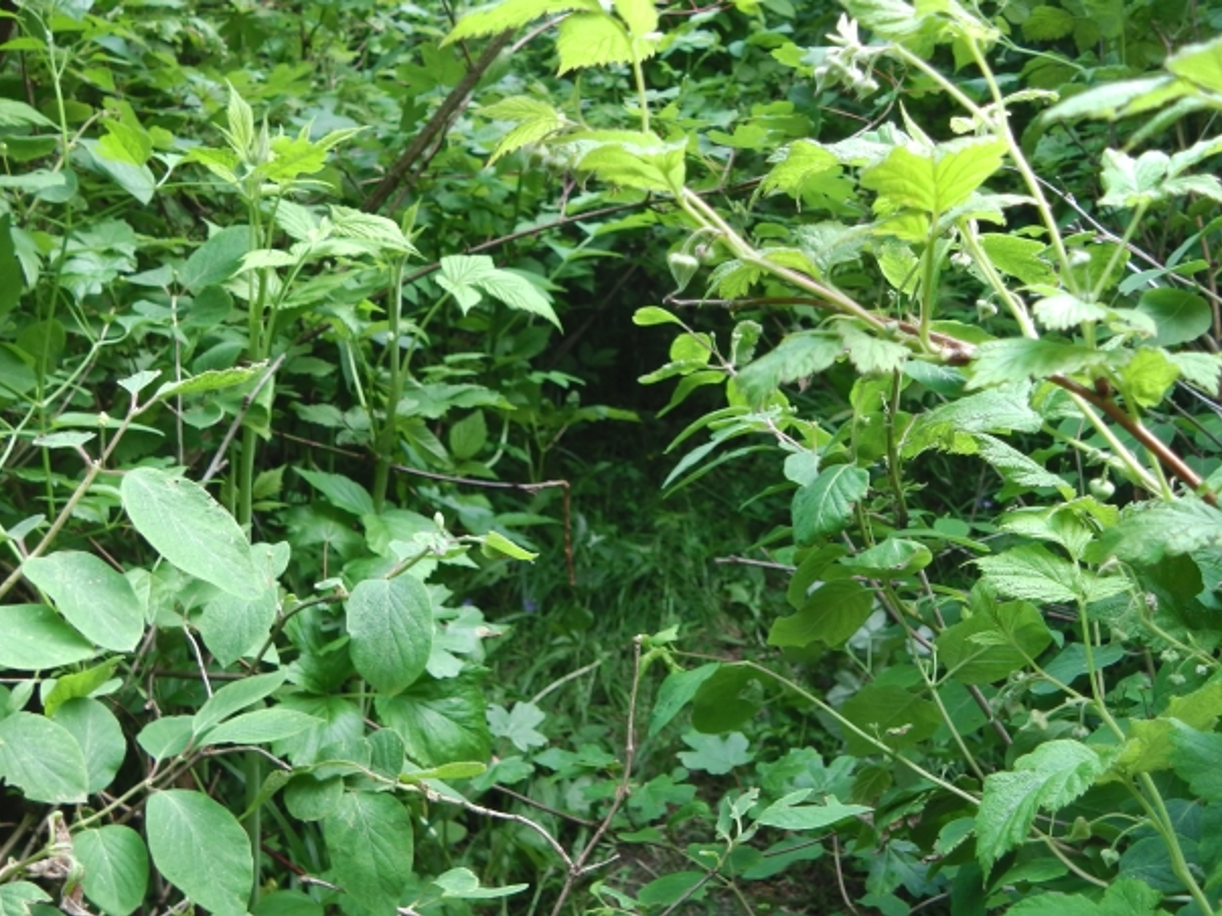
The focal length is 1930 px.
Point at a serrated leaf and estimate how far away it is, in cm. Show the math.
Position in the image: (1046, 576)
Edge pixels: (975, 564), (1127, 590)
Size in the image = √((1127 − 975)² + (590 − 564)²) = 154 px
Actual size ≈ 8.5 cm
Distance = focal length × actual size ÷ size in the image = 1930 × 8.5 ÷ 154 = 106.5 cm
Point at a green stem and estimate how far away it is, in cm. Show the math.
Position in the image: (392, 390)
Edge pixels: (382, 507), (402, 256)
Size in the image = √((402 − 382)² + (507 − 256)²) = 252 px
Actual size ≈ 19.9 cm
Distance = focal length × actual size ÷ size in the image = 1930 × 19.9 ÷ 252 = 152.4 cm
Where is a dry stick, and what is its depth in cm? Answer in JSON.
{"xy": [598, 831], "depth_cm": 127.5}
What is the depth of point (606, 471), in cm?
219.7
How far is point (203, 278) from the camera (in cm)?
138.0
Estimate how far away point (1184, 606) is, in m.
1.097
